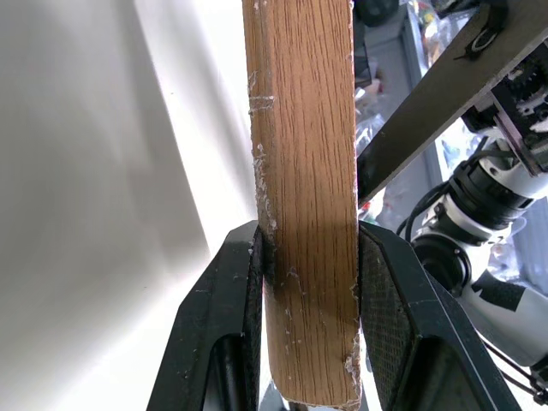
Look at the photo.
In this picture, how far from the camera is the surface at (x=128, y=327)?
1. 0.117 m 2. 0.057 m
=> 1
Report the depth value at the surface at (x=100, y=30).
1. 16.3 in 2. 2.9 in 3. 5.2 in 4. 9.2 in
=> 3
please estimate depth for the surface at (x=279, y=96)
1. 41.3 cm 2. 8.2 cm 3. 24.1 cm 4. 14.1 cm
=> 2
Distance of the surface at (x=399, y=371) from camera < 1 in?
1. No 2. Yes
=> 1
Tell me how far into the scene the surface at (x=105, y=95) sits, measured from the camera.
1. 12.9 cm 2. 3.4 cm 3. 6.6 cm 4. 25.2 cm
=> 1
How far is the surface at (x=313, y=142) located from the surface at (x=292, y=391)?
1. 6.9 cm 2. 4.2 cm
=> 1
